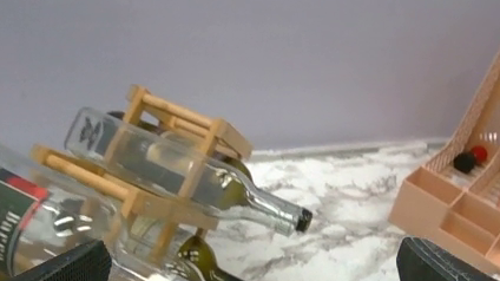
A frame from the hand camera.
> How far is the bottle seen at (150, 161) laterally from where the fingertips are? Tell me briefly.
For the bottle seen at (150, 161): 12 cm to the left.
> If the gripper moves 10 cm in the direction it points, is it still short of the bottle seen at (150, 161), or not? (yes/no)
yes
